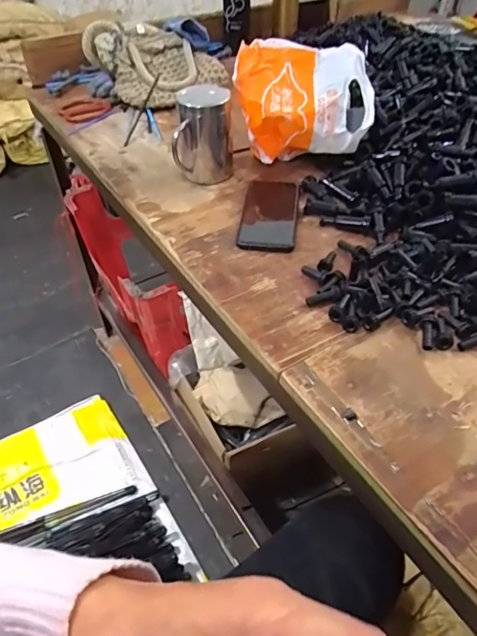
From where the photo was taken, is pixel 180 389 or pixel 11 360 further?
pixel 11 360

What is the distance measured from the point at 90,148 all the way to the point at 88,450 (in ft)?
2.456

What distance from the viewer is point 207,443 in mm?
1036

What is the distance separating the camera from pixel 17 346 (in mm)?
1414

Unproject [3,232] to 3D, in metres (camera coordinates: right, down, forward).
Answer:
(-0.983, -0.360, 1.942)

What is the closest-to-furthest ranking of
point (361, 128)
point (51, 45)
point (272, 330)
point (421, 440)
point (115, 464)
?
point (421, 440)
point (272, 330)
point (361, 128)
point (51, 45)
point (115, 464)

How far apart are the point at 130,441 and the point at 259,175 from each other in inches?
31.58

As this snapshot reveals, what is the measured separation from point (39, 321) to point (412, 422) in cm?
131.3

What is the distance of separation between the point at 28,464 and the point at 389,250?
3.303ft

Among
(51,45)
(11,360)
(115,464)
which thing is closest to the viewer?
(51,45)

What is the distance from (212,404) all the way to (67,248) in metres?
0.899

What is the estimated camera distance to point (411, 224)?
587 millimetres

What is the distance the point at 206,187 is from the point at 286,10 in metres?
0.676

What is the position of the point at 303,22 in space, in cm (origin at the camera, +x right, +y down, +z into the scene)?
(16.8, -76.2, 119.8)

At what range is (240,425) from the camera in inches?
39.19

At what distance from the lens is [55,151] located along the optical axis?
1.003m

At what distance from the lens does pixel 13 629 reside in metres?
0.235

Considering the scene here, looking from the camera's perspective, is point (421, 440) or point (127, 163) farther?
point (127, 163)

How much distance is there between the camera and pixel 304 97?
66.1 cm

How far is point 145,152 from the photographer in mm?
786

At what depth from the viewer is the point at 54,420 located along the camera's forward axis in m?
1.239

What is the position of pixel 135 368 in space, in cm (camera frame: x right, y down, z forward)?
(-30.3, 14.7, 135.9)

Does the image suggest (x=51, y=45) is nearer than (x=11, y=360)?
Yes
